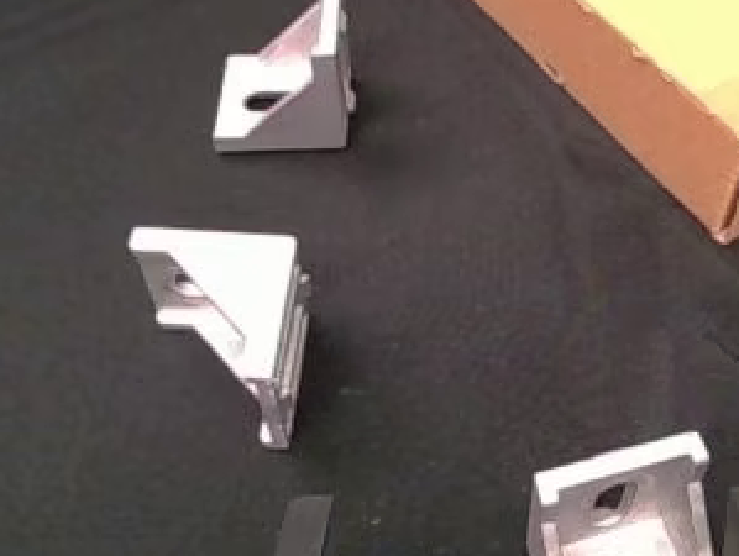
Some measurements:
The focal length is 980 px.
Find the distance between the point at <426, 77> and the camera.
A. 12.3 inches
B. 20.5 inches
A
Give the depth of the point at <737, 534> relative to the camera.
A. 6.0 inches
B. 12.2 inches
A
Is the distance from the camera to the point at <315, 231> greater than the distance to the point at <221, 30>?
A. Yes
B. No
B
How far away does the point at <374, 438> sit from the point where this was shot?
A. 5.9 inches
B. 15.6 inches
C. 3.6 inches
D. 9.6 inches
D
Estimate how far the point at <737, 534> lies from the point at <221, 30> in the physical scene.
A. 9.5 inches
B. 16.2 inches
A
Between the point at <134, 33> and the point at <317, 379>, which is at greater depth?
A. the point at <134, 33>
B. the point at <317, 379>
A
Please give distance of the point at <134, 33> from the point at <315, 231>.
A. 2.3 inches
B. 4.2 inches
B
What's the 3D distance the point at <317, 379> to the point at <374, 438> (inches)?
0.9 inches.
